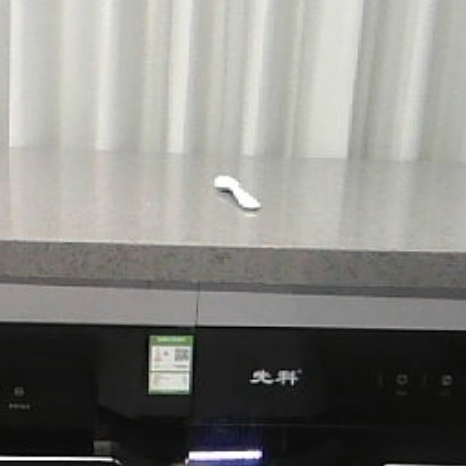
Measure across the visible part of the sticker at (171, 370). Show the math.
Real size ≈ 6.3 cm
Endpoints: (171, 334), (171, 393)
Size in the image = 393 − 334 = 59 px
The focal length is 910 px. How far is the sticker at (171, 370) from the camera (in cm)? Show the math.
Depth = focal length × real size ÷ size in the image = 910 × 6.3 ÷ 59 = 97.2 cm
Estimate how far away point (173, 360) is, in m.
0.940
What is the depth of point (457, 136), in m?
1.545
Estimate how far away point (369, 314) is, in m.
0.934
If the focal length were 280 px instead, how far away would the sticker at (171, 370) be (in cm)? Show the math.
Depth = focal length × real size ÷ size in the image = 280 × 6.3 ÷ 59 = 29.9 cm
